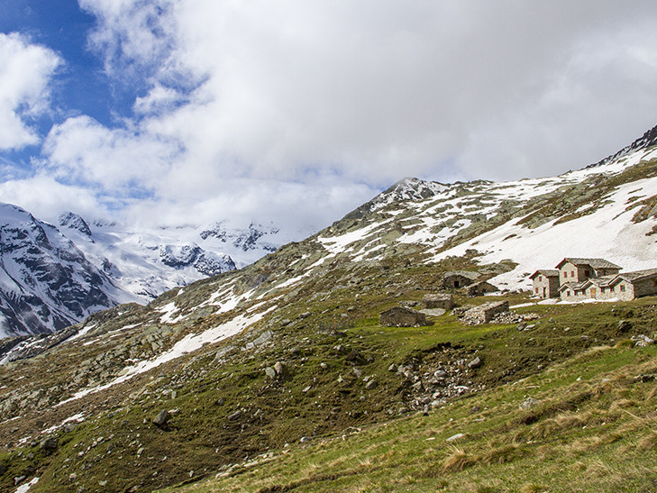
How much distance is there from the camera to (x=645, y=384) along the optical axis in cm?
2115

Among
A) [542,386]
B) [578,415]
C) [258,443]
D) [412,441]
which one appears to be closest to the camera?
[578,415]

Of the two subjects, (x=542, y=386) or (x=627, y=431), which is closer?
(x=627, y=431)

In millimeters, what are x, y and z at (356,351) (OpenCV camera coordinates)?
(2525, 10202, 44734)

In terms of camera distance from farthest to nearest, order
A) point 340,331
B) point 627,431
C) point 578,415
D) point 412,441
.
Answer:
point 340,331 > point 412,441 > point 578,415 > point 627,431

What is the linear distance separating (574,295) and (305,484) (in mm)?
54644

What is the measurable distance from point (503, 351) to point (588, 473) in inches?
1037

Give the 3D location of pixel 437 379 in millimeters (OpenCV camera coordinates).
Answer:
(8522, 10665, 37501)

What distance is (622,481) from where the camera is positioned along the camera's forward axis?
11.4 m

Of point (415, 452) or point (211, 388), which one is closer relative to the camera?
point (415, 452)

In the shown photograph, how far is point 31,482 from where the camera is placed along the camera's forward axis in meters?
34.3

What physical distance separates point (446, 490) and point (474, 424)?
29.8 feet

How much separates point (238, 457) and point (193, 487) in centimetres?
523

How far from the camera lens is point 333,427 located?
3456cm

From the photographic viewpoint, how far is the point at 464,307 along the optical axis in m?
62.8

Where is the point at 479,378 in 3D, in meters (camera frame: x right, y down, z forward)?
(11.24, 10.07, 36.01)

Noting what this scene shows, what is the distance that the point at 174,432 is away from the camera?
36.7m

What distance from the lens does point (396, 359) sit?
41315 mm

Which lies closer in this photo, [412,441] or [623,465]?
[623,465]

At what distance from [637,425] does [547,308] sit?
4130cm

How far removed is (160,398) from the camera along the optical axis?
4369cm

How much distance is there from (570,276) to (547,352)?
125 feet

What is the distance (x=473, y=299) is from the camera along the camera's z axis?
72536mm
